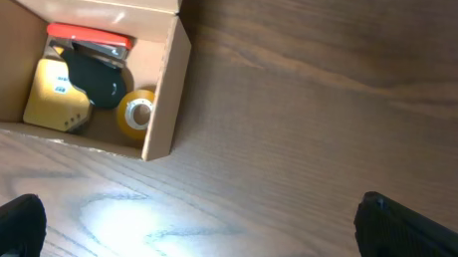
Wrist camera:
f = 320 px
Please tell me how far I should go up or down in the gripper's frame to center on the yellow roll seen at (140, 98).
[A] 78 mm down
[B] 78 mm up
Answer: [A] 78 mm down
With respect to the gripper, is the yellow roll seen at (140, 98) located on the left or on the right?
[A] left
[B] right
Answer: [A] left
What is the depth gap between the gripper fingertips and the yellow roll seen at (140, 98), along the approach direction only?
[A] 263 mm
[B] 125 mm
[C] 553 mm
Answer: [A] 263 mm
